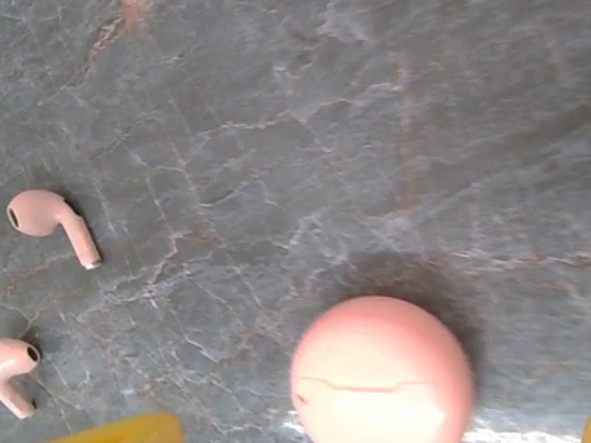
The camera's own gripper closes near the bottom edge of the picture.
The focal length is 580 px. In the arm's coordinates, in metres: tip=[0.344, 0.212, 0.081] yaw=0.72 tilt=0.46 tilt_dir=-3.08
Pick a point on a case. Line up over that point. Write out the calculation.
Case: at (381, 386)
Spot straight below the gripper: (472, 315)
Offset right in the image ~ -0.017 m
Offset up in the image ~ -0.013 m
Image right, in the arm's axes = (cos(yaw), sin(yaw)) = (cos(0.72), sin(0.72)) = (0.752, 0.659)
Image up, in the arm's axes = (-sin(yaw), cos(yaw)) = (-0.659, 0.752)
Move = offset right * image right + offset up * image up = -0.017 * (0.752, 0.659) + (-0.013) * (-0.659, 0.752) = (-0.004, -0.021) m
New position = tip + move = (0.344, 0.212) + (-0.004, -0.021) = (0.340, 0.191) m
Distance to move = sqrt((-0.004)**2 + (-0.021)**2) = 0.021 m
Lined up to begin with (within 0.02 m)? 0.021 >= 0.02, so no
